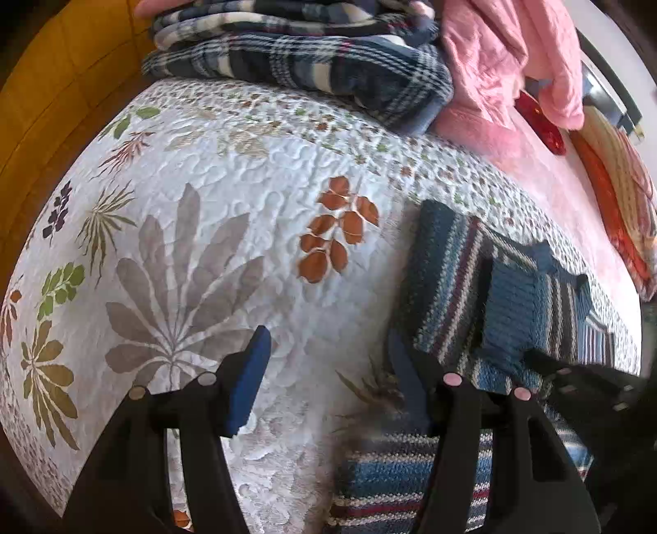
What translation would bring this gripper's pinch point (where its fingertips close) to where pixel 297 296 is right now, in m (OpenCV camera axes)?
(-0.024, -0.015, 0.050)

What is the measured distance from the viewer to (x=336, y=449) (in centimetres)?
14.9

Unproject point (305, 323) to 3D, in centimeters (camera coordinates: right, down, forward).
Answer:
(-1.8, 3.8, 17.6)

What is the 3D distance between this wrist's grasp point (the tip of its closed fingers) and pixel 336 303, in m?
0.055

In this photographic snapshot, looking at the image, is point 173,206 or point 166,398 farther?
point 173,206

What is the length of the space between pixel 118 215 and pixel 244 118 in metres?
0.167

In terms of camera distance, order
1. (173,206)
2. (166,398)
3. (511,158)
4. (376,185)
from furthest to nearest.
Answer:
1. (511,158)
2. (376,185)
3. (173,206)
4. (166,398)

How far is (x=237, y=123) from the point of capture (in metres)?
0.226

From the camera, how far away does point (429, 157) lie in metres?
0.256

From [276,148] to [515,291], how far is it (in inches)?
10.66

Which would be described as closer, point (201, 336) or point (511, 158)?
point (201, 336)

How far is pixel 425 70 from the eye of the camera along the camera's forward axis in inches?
7.49

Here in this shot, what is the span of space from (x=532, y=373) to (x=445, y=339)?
0.390 feet

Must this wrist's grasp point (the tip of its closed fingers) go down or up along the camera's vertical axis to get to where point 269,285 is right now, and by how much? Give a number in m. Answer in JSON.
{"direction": "up", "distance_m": 0.023}

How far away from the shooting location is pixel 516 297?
0.193 meters

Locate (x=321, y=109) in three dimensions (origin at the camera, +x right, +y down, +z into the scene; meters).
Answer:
(-0.010, -0.181, 0.242)

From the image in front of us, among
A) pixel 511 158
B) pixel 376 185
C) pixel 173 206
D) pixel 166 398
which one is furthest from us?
pixel 511 158

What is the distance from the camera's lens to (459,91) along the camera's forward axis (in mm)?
226

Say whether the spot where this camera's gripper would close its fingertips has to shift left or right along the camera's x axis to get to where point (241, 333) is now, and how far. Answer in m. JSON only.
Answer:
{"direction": "left", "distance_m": 0.062}

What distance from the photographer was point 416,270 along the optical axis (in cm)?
19.2

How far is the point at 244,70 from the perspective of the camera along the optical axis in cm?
23.2

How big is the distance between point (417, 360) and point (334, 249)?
0.122 m

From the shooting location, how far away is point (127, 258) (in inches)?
6.55

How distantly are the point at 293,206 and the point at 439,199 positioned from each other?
14.9 centimetres

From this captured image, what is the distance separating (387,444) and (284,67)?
37.3 cm

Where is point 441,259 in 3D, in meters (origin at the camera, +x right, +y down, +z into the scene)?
(0.092, -0.008, 0.194)
